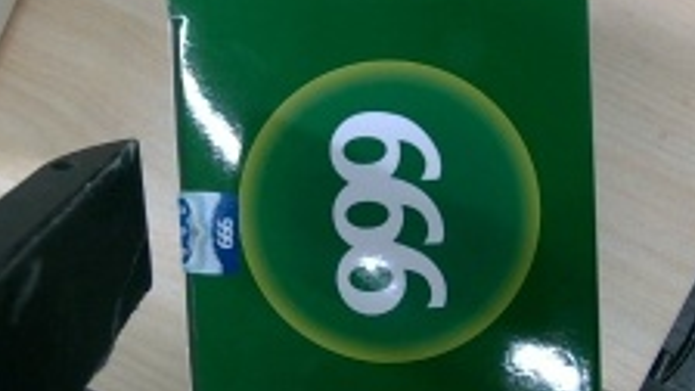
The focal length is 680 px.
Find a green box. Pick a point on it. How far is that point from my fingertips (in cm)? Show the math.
Where the fingertips would meet: pixel (437, 163), depth ≈ 11.2 cm
Green box: pixel (383, 91), depth ≈ 11.9 cm
Forward = object depth - fingertip depth = 11.9 - 11.2 = 0.7 cm
Right of the fingertips ≈ -0.9 cm
Down from the fingertips ≈ -1.2 cm
Distance = √(forward² + right² + down²) = √(0.7² + (-0.9)² + (-1.2)²) = 1.7 cm
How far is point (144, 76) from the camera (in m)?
0.20
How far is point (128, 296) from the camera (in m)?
0.09
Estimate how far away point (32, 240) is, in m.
0.07
